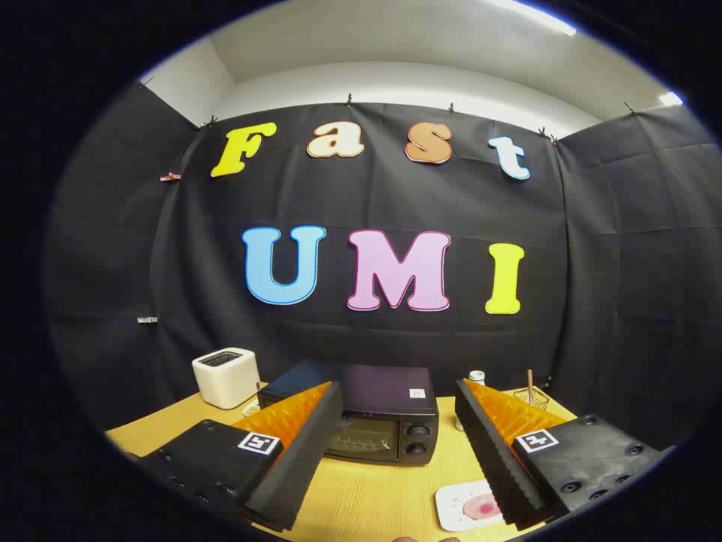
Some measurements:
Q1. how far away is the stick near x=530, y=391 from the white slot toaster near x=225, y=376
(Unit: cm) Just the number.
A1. 79.6

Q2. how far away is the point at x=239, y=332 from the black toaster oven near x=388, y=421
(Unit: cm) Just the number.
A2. 72.4

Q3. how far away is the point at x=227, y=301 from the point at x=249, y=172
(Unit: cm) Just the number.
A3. 60.6

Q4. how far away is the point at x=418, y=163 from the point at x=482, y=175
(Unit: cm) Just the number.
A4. 27.5

